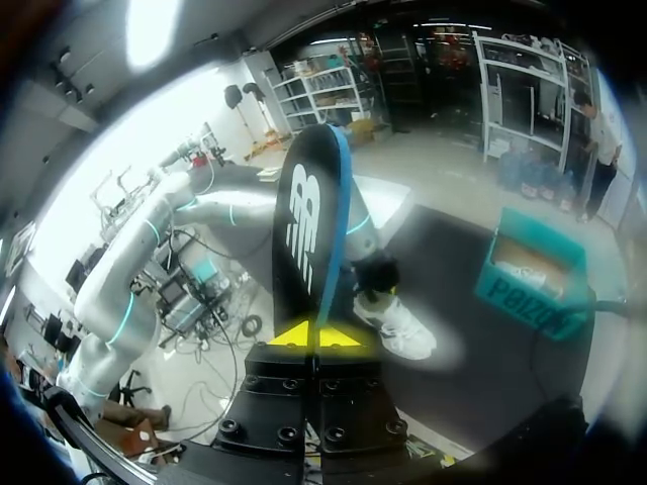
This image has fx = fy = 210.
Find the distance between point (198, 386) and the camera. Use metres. around 1.32 m
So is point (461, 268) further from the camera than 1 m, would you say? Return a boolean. false
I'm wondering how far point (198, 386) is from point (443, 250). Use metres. around 1.99 m
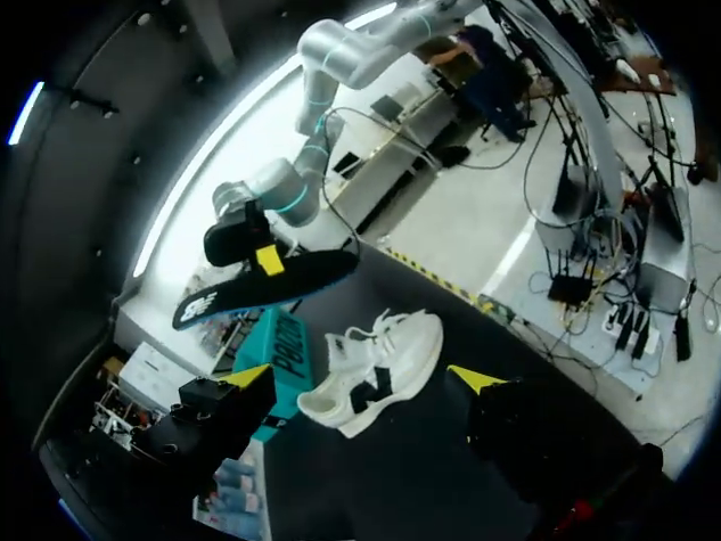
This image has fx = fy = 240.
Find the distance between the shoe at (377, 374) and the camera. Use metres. around 0.35 m
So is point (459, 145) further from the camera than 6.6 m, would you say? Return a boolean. false
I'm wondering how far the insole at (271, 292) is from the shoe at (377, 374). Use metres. around 0.21 m
